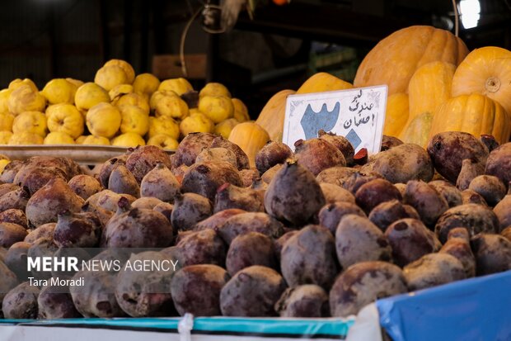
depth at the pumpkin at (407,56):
119 inches.
